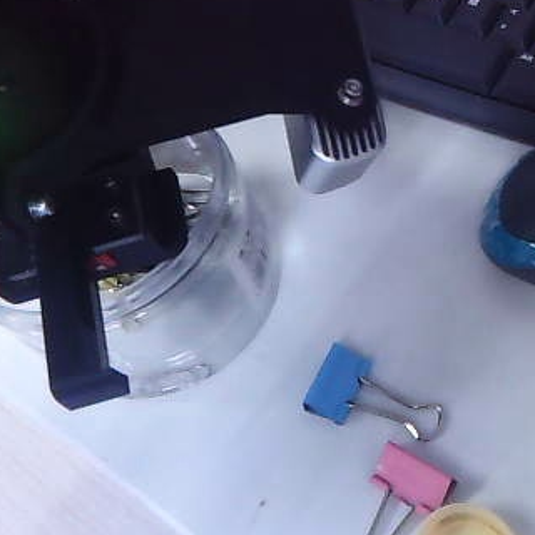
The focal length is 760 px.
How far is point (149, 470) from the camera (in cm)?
27.7
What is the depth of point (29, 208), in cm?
18.1
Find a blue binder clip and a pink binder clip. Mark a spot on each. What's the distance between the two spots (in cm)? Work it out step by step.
Blue binder clip: pixel (341, 377), depth ≈ 27.3 cm
Pink binder clip: pixel (405, 477), depth ≈ 25.2 cm
Gap in the image plane ≈ 3.9 cm
Depth gap = 27.3 - 25.2 = 2.1 cm
Distance = sqrt(gap in the image plane^2 + depth gap^2) = sqrt(3.9^2 + 2.1^2) = 4.4 cm
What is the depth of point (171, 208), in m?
0.206
